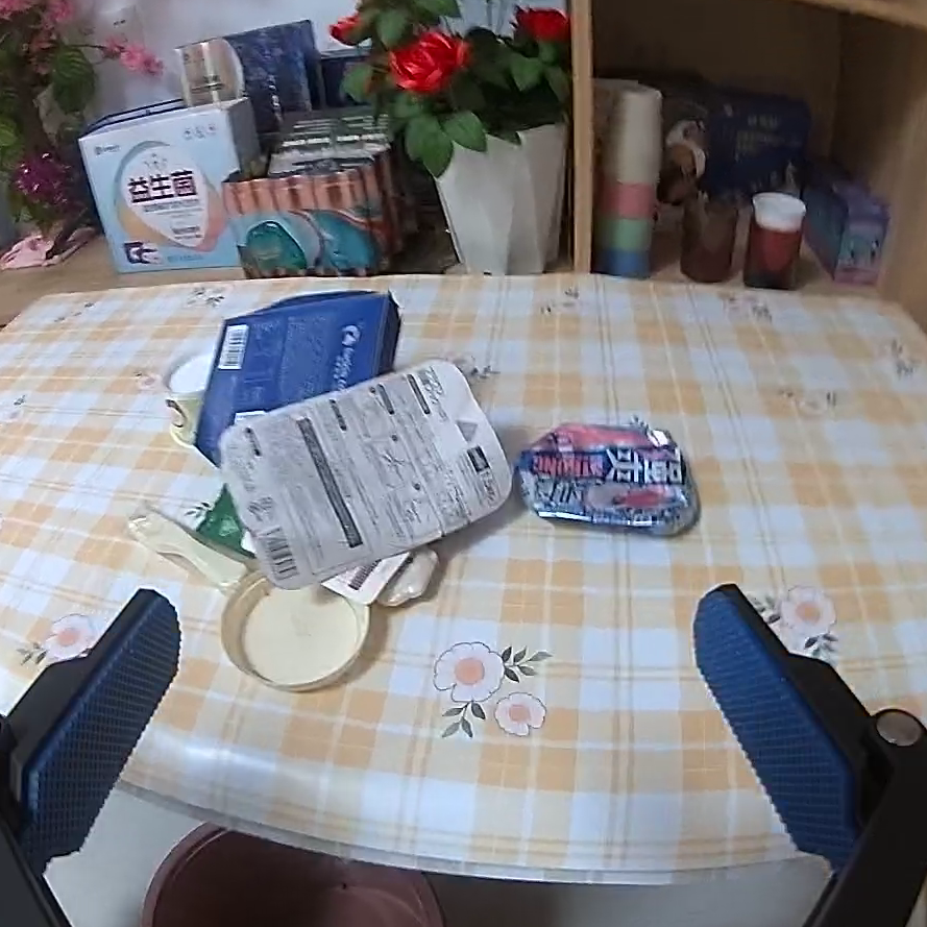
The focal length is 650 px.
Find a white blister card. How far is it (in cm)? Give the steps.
Pixel: (360, 476)
Edges: (239, 515), (490, 426)
Span in the image = sqrt((490 - 239)^2 + (515 - 426)^2) = 266 px
True span ≈ 16.7 cm
Distance from the camera = focal length * true span / span in the image = 650 * 16.7 / 266 = 40.8 cm
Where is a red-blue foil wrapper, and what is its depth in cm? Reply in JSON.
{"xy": [591, 476], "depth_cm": 42.8}
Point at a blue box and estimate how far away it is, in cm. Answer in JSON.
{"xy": [301, 348], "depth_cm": 46.3}
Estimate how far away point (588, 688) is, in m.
0.33
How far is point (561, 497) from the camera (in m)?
0.41
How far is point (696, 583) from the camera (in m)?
0.37
